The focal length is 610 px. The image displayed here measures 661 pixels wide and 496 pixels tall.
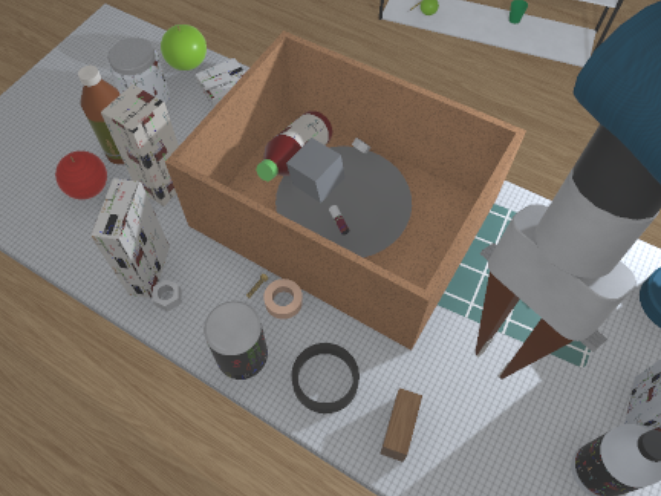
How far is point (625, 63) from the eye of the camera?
34.1 cm

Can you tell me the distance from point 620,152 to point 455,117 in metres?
0.54

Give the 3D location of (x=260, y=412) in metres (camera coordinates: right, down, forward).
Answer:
(-0.096, 0.224, 0.827)

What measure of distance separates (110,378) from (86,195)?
39.12 inches

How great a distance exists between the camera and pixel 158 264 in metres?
0.91

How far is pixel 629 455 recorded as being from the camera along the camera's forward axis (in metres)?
0.68

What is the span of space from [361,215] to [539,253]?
0.54 meters

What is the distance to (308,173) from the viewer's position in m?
0.88

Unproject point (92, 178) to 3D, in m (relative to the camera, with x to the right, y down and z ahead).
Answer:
(-0.379, -0.111, 0.946)

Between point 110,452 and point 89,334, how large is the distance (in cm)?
37.3

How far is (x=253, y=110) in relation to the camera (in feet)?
3.15

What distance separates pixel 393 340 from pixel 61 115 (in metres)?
0.72

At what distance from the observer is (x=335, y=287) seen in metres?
0.84

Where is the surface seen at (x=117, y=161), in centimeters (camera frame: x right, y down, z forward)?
(-36.7, -14.8, 102.2)

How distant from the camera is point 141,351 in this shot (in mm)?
1832

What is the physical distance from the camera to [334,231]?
95.9 cm

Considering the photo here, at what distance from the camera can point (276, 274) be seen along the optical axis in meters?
0.93
